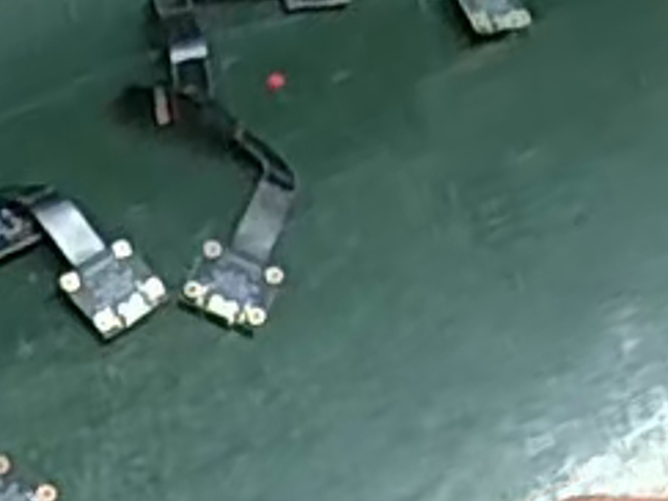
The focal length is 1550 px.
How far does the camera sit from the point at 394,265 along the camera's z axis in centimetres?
39.3

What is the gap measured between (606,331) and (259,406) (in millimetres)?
92

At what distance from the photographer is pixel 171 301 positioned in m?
0.373

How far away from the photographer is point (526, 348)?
0.388 meters

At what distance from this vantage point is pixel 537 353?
388 mm

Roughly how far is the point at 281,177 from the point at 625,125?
0.323 feet

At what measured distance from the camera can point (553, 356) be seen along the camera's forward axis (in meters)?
0.388

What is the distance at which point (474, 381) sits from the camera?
0.381 metres

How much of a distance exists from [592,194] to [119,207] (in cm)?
12.5

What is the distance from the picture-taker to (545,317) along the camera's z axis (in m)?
0.393

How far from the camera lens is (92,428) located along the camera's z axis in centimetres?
35.2

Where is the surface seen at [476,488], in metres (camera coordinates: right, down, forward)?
(0.033, 0.056, 0.365)

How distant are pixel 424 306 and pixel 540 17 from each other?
0.340 ft

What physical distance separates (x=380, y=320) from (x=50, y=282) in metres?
0.081

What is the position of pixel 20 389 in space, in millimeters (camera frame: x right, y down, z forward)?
(-72, 32, 353)

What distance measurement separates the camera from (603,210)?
41.2 centimetres

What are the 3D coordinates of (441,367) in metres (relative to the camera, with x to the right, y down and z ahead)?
(0.026, 0.029, 0.381)
